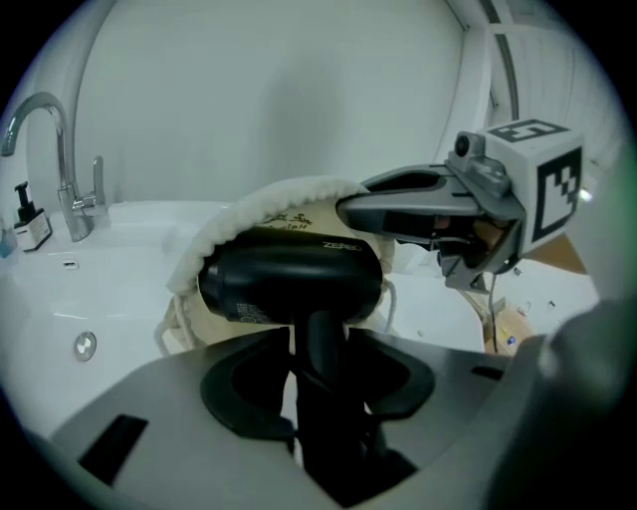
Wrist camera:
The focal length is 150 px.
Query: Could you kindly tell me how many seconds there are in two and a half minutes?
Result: There are 150 seconds in two and a half minutes.
Query: is the camera less than 0.06m away from the spot at (x=212, y=274)
Reply YES or NO.
Result: NO
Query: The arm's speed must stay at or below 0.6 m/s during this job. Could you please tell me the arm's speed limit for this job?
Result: 0.6 m/s
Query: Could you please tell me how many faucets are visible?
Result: One faucet
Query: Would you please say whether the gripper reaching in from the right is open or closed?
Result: It looks closed, with its jaws pinching the pale fabric.
Query: Quick one: depth of the black hair dryer @ (x=289, y=279) in m? Roughly is fine.
Result: ~0.10m
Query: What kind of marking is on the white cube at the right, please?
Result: Black-and-white square pattern
